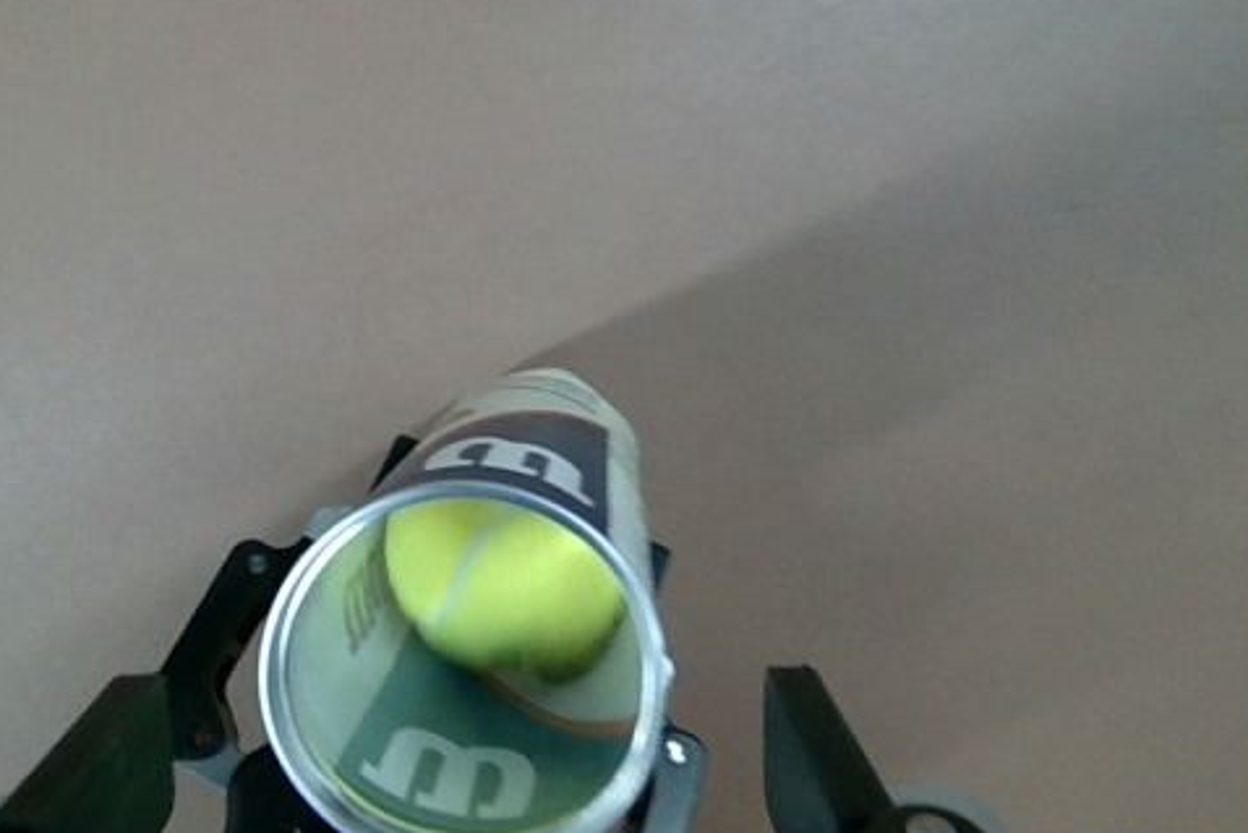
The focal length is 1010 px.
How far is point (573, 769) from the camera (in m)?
0.222
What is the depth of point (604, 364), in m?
0.390
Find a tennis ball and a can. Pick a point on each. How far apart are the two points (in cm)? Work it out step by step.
Tennis ball: pixel (497, 583), depth ≈ 24.5 cm
Can: pixel (445, 766), depth ≈ 23.1 cm
Difference in the image plane ≈ 4.1 cm
Depth difference = 24.5 − 23.1 = 1.4 cm
Total distance = √(difference in the image plane² + depth difference²) = √(4.1² + 1.4²) = 4.3 cm
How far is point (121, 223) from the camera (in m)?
0.393
